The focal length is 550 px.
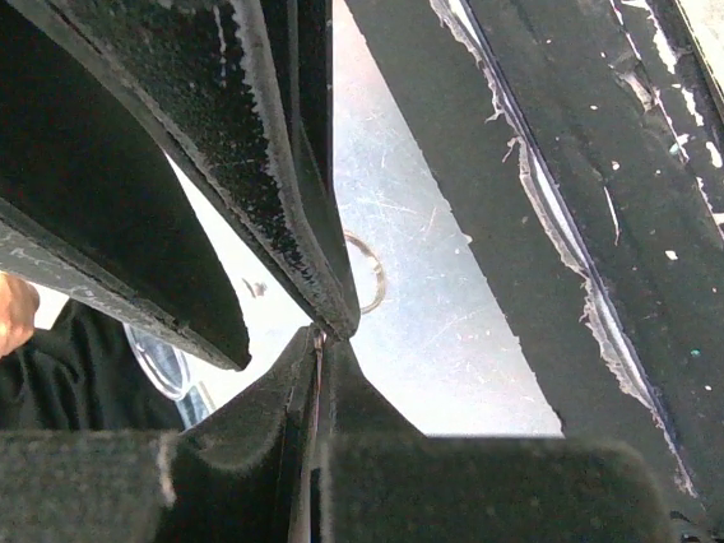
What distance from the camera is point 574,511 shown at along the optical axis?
0.031 meters

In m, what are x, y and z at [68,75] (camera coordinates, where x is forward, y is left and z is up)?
(0.083, 0.045, 0.030)

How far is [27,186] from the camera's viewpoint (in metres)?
0.069

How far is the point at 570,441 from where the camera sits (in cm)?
3.4

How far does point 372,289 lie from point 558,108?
16.2 centimetres

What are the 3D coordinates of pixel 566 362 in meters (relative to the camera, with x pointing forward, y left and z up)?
(0.267, -0.097, -0.044)

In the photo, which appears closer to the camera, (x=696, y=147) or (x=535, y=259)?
(x=696, y=147)

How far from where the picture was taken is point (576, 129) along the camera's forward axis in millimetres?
226

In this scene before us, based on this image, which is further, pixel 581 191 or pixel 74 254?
pixel 581 191

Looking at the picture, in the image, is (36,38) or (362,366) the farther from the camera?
(362,366)

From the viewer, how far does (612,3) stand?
0.657 ft

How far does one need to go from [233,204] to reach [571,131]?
190 mm

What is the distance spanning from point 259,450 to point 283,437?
0.010 meters

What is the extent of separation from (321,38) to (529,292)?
7.63 inches

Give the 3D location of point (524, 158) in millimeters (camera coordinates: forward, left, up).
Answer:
(241, -70, 49)

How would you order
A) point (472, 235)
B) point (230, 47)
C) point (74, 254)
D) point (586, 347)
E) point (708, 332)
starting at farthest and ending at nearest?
point (472, 235) > point (586, 347) > point (708, 332) > point (74, 254) > point (230, 47)

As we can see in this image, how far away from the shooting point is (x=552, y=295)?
258 millimetres

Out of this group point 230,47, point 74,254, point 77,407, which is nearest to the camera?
point 230,47

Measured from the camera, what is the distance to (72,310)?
3.264 ft

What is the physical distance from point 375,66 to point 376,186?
2.54 inches

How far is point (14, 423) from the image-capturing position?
87.1 cm

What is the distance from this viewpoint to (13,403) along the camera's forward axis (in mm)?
884

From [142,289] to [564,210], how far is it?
198 millimetres
